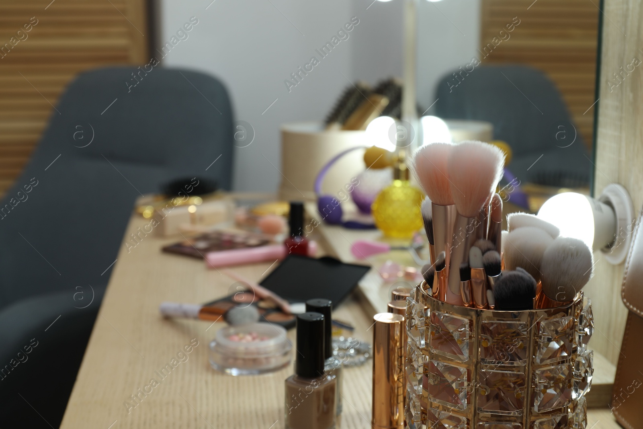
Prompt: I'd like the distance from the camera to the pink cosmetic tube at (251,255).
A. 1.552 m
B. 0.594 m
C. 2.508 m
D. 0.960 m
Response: D. 0.960 m

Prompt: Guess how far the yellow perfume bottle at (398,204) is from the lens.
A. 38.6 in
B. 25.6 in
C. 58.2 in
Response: A. 38.6 in

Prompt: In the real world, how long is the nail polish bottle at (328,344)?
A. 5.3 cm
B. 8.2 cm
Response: B. 8.2 cm

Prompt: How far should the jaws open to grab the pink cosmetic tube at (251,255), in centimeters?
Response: 1.7 cm.

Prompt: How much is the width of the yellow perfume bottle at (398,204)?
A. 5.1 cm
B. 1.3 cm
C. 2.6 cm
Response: A. 5.1 cm

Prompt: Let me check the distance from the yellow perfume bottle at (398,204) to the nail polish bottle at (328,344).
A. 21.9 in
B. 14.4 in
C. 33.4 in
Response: B. 14.4 in

